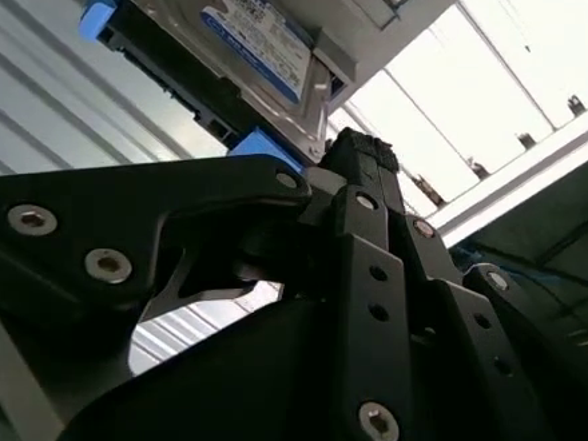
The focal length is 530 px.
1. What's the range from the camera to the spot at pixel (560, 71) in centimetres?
34.3 cm
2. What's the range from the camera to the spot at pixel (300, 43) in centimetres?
30.7 cm
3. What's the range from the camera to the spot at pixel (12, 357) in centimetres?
7.1 cm
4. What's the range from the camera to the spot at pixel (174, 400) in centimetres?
6.5 cm
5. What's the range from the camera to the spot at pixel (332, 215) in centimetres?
11.6 cm
